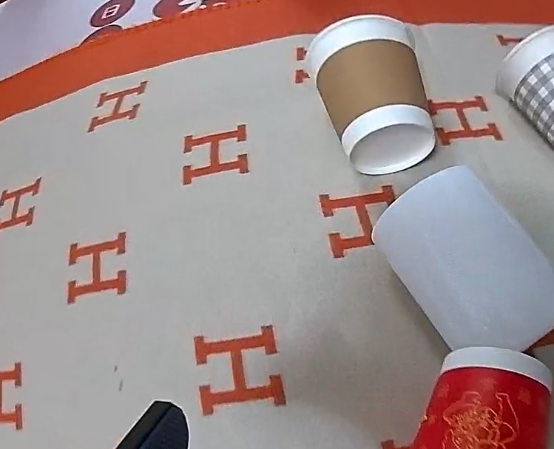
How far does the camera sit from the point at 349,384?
21.8 cm

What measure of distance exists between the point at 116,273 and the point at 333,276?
136 mm

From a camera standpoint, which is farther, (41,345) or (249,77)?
(249,77)

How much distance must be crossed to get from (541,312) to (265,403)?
0.141m

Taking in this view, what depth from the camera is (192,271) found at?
267mm

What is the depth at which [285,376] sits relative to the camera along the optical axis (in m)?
0.226

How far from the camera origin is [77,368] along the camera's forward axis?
0.248 meters

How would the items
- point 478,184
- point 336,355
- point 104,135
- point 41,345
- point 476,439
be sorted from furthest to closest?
point 104,135 > point 41,345 > point 336,355 > point 478,184 > point 476,439

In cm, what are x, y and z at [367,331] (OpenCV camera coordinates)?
(4.7, 5.6, 23.0)

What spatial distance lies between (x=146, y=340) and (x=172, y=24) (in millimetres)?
308

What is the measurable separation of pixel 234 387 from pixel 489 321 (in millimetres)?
133

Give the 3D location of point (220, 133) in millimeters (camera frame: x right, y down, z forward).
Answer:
(-42, -65, 320)

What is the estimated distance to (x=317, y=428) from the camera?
8.23 inches

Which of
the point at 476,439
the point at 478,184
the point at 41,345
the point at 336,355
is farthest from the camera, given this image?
the point at 41,345

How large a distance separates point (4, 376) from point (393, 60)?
31.7 centimetres

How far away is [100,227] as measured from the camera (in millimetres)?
297

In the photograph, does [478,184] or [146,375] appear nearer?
[478,184]

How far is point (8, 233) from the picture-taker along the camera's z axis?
12.34 inches

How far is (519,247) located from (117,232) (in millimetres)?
241

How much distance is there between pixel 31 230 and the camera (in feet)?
1.016

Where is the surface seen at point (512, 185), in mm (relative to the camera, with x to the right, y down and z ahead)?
(147, -28, 261)

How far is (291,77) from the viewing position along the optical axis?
0.340 m

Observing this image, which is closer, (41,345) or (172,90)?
(41,345)
